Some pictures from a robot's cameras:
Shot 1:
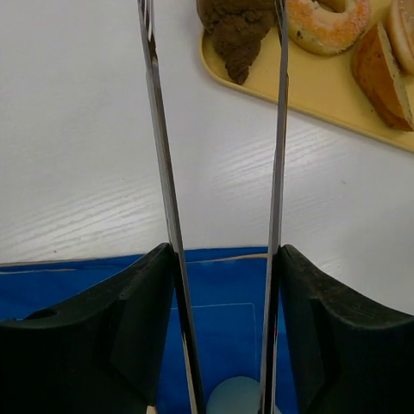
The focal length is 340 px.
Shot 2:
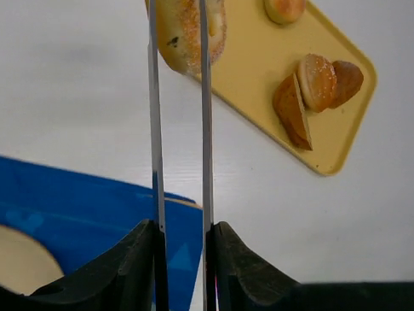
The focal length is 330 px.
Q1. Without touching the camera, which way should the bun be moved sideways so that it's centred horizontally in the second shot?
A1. Left.

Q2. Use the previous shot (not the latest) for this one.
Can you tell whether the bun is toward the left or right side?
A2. Right.

